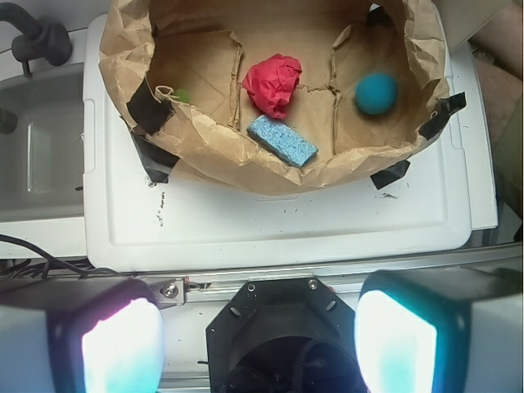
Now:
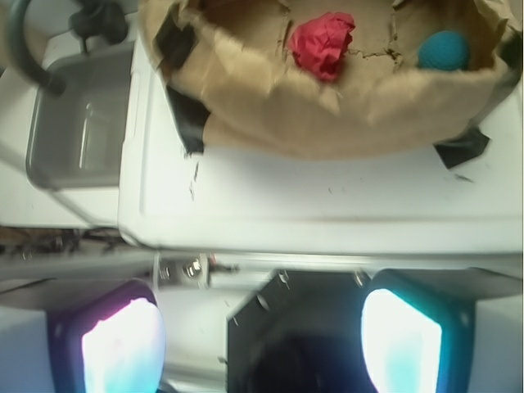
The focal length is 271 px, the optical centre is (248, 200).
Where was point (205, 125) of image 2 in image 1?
[174, 166]
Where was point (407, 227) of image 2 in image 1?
[347, 238]
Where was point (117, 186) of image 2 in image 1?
[79, 217]
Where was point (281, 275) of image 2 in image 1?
[248, 286]
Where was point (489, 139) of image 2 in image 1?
[409, 163]
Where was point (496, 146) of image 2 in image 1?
[415, 168]
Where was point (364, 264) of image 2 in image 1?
[316, 270]
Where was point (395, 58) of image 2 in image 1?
[335, 94]
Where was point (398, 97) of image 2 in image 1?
[342, 169]
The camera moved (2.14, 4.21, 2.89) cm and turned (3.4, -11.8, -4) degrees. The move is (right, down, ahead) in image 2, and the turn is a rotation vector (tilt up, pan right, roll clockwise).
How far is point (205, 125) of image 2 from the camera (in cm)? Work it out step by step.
Same point in image 1: (174, 166)
Lens distortion: small
Without the rotation = (174, 166) rotated by (-3.4, 11.8, 4) degrees = (234, 180)
Parallax in y = 180 - 125 = 55 px
Pixels from centre = 180 - 200 = -20 px
Depth = (focal length · move down - pixels from centre · move ahead) / parallax = (271 · 4.21 - (-20) · 2.89) / 55 = (1140.91 - (-57.8)) / 55 = 1198.71 / 55 = 21.8 cm
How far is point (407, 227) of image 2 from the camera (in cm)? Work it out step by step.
Same point in image 1: (347, 238)
Lens distortion: small
Without the rotation = (347, 238) rotated by (-3.4, 11.8, 4) degrees = (414, 269)
Parallax in y = 269 - 227 = 42 px
Pixels from centre = 269 - 200 = 69 px
Depth = (focal length · move down - pixels from centre · move ahead) / parallax = (271 · 4.21 - 69 · 2.89) / 42 = (1140.91 - 199.41) / 42 = 941.5 / 42 = 22.4 cm
